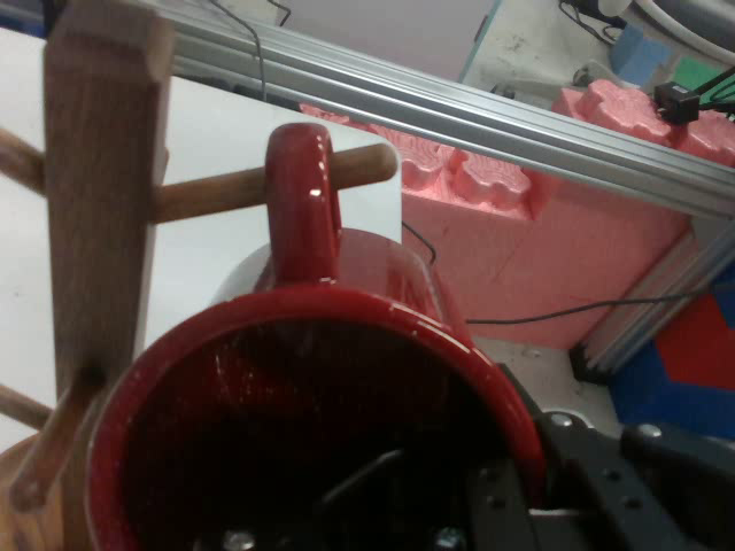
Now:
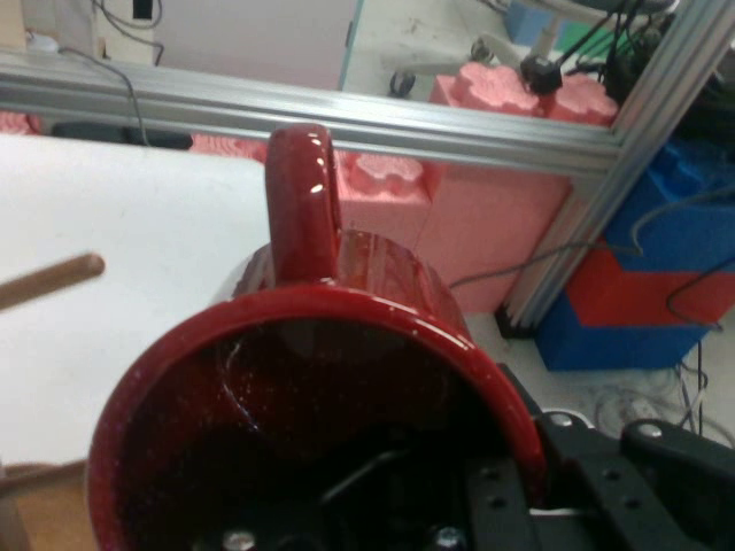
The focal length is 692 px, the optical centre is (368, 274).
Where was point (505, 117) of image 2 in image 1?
[635, 141]
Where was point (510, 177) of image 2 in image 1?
[623, 206]
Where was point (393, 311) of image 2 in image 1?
moved
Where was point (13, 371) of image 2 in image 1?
hidden
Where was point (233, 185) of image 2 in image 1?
hidden
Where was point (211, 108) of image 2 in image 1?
[334, 81]
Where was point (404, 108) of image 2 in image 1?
[529, 112]
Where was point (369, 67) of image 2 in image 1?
[467, 78]
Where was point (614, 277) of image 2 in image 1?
[717, 332]
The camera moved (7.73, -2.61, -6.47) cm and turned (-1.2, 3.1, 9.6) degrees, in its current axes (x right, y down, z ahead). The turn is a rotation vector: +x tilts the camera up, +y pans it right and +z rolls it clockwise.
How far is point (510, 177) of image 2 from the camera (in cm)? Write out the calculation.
In image 1: (623, 206)
Lens distortion: small
With the camera's turn undone = (623, 206) rotated by (1.2, -3.1, -9.6) degrees = (566, 155)
Parallax in x = 566 - 510 = 56 px
Pixels from centre = 566 - 368 = 198 px
Depth = (focal length * move right - pixels from centre * move ahead) / parallax = (692 * 7.73 - 198 * (-6.47)) / 56 = (5349.16 - (-1281.06)) / 56 = 6630.22 / 56 = 118.4 cm
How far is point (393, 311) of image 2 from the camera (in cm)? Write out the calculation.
In image 1: it moved, so can't triangulate
Depth by eye ≈ 12.1 cm
